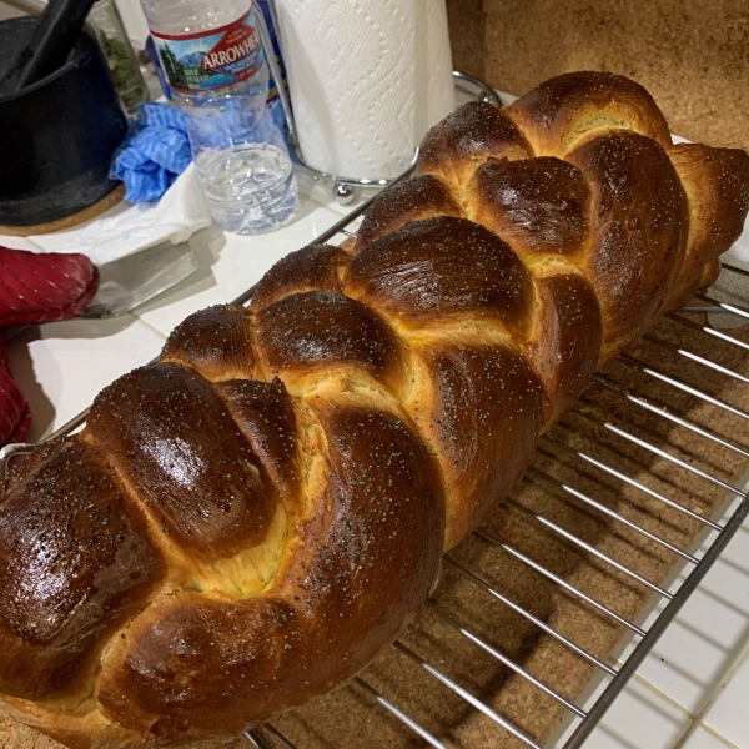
Give me the width of the paper towel holder, please. Tell me briefly. The physical width of the paper towel holder comes out to 144 mm.
